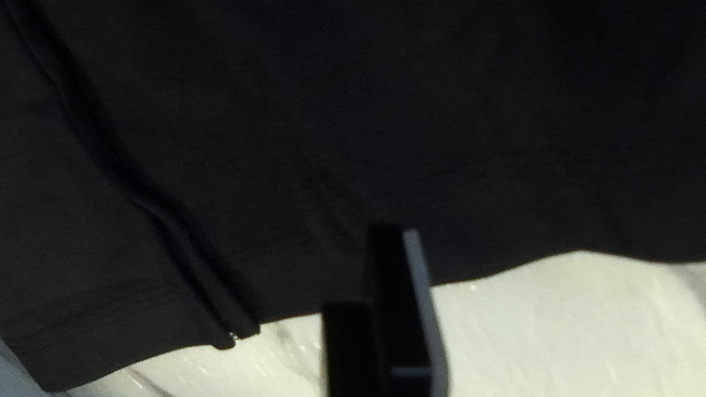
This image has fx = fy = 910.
I'd like the distance from the camera to the surface at (490,311).
(1) 0.15 meters
(2) 0.10 meters
(3) 0.23 meters
Answer: 3
I'd like the distance from the camera to the surface at (578,330).
(1) 0.16 meters
(2) 0.23 meters
Answer: 2
I'd like the distance from the camera to the surface at (465,368).
(1) 0.25 meters
(2) 0.42 meters
Answer: 1
I'd like the distance from the camera to the surface at (131,110).
(1) 0.52 meters
(2) 0.22 meters
(3) 0.34 meters
Answer: 2
I'd like the distance from the camera to the surface at (392,258).
(1) 0.13 meters
(2) 0.65 meters
(3) 0.22 meters
(4) 0.38 meters
Answer: 1
I'd like the distance from the camera to the surface at (378,347).
(1) 0.22 meters
(2) 0.11 meters
Answer: 2
